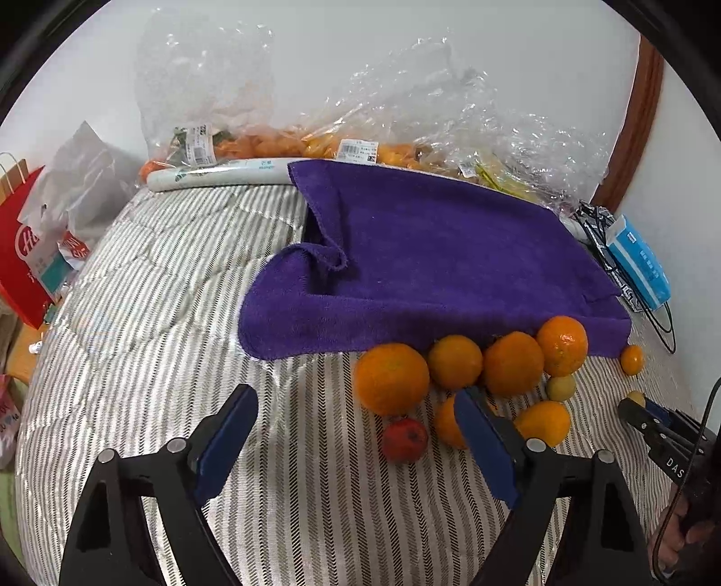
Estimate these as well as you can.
**Question:** farther from camera: pixel x=560, y=491 or pixel x=166, y=200?
**Answer:** pixel x=166, y=200

**Question:** I need to know: is pixel x=490, y=127 over 18 centimetres from the camera?
**Answer:** yes

**Question:** Which one is more distant from the lens: pixel x=358, y=251 or pixel x=445, y=431?
**Answer:** pixel x=358, y=251

**Question:** Find how much deeper pixel x=426, y=267 is than pixel x=326, y=416 in this image. Roughly is fine.
**Answer:** 8 centimetres

